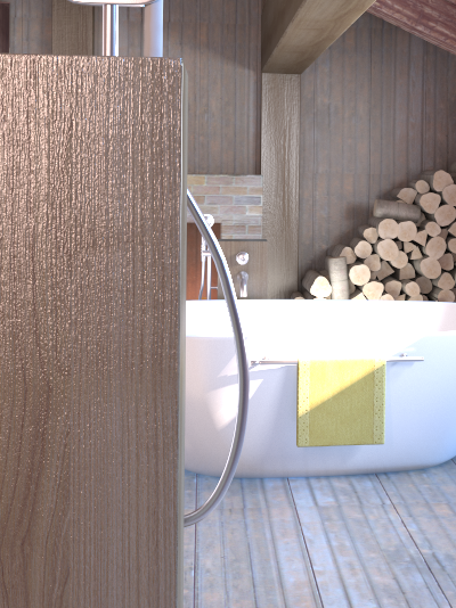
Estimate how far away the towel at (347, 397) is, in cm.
415.7
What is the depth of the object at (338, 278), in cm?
646.1
